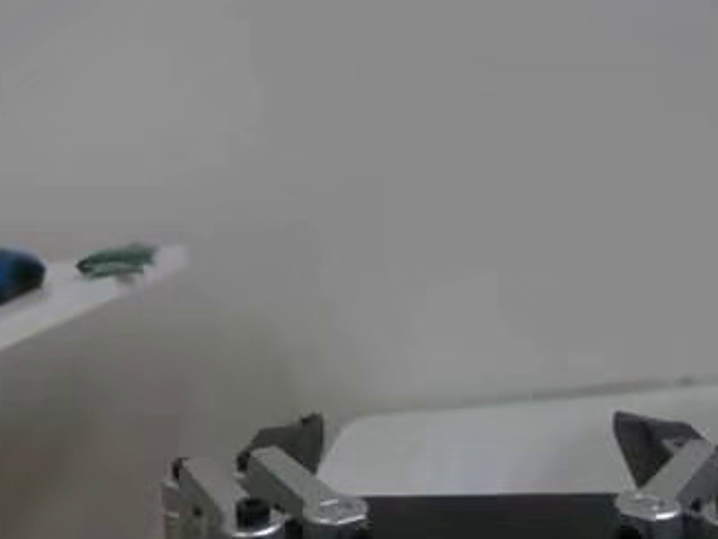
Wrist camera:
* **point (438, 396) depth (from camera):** 0.75 m.
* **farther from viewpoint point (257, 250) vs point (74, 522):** Point (74, 522).
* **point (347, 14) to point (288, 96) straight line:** 0.09 m.
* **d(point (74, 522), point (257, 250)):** 0.42 m.
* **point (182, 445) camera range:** 0.83 m.
